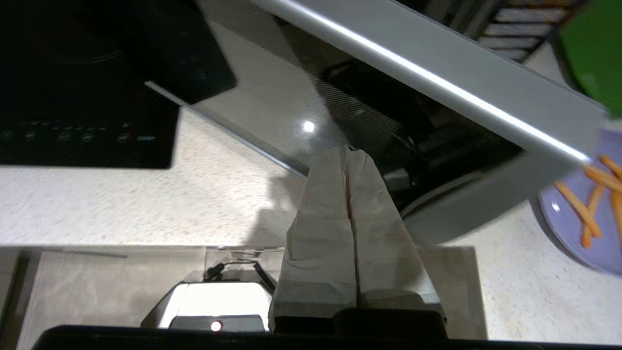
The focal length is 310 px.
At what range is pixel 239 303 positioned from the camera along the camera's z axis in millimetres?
932

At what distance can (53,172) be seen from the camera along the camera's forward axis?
400 millimetres

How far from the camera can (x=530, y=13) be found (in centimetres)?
31.1

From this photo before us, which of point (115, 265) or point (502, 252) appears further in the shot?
point (115, 265)

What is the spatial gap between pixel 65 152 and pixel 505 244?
58.2cm

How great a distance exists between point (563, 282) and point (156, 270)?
3.799 ft

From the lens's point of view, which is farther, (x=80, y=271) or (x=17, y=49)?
(x=80, y=271)

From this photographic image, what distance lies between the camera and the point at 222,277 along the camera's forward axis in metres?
1.018

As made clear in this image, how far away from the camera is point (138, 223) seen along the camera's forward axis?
0.385 metres

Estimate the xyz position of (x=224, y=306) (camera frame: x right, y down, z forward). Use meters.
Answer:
(-0.258, 0.387, 0.918)

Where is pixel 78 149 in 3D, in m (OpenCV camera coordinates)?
(-0.305, -0.033, 0.406)

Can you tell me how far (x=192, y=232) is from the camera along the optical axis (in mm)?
385

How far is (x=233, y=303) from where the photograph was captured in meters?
0.927

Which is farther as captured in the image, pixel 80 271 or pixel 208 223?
pixel 80 271

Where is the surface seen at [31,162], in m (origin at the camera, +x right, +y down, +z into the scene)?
(-0.362, -0.016, 0.401)

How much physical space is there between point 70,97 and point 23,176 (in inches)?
4.63

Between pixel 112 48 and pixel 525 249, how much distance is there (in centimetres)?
62.8

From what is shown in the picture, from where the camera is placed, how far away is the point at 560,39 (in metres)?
0.481

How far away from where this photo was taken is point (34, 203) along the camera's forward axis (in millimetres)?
389

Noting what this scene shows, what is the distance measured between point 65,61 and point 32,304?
3.720 feet

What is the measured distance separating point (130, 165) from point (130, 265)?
2.962ft
